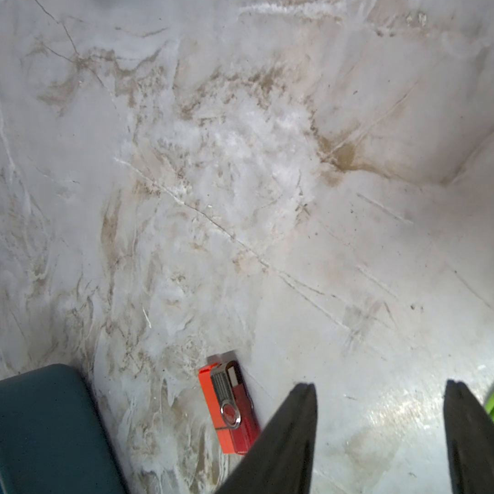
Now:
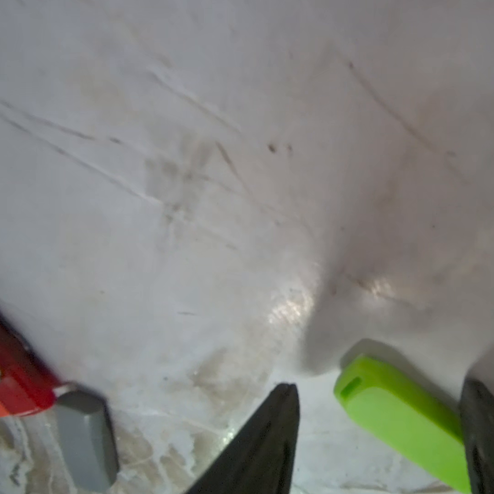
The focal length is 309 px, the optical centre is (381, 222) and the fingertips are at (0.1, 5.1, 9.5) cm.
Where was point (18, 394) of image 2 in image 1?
[243, 438]
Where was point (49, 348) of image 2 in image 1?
[263, 409]
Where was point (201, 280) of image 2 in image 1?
[363, 377]
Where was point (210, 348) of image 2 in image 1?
[360, 425]
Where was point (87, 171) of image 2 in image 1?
[316, 309]
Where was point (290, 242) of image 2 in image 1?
[418, 360]
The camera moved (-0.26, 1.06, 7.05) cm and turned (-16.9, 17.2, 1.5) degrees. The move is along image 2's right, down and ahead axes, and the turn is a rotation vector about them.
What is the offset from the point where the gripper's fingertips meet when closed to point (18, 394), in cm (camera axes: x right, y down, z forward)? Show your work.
In image 1: (243, 438)
Lens distortion: small
Corrected for the turn = (243, 438) rotated by (16.9, -17.2, -1.5) degrees = (151, 353)
Shift in x = 151 − 18 = 133 px
Pixels from centre = 151 − 381 = -230 px
Depth = (focal length × move right − pixels from centre × move ahead) ÷ shift = (309 × (-0.26) − (-230) × 7.05) ÷ 133 = (-80.34 − (-1621.5)) ÷ 133 = 1541.16 ÷ 133 = 11.6 cm
Right of the camera ≈ -13.7 cm
Down from the camera ≈ 6.0 cm
From the fingertips = (right, down, depth) − fingertips = (-13.7, 6.0, 11.6) − (0.1, 5.1, 9.5) = (-13.8, 0.9, 2.1) cm
Between the fingers? no
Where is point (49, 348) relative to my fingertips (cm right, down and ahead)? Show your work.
In image 1: (263, 409)
Lens distortion: small
Corrected for the turn = (263, 409) rotated by (16.9, -17.2, -1.5) degrees = (169, 324)
Shift in x = 169 − 49 = 120 px
Pixels from centre = 169 − 381 = -212 px
Depth = (focal length × move right − pixels from centre × move ahead) ÷ shift = (309 × (-0.26) − (-212) × 7.05) ÷ 120 = (-80.34 − (-1494.6)) ÷ 120 = 1414.26 ÷ 120 = 11.8 cm
Right of the camera ≈ -12.8 cm
Down from the camera ≈ 4.5 cm
From the fingertips = (right, down, depth) − fingertips = (-12.8, 4.5, 11.8) − (0.1, 5.1, 9.5) = (-12.9, -0.6, 2.3) cm
Between the fingers? no
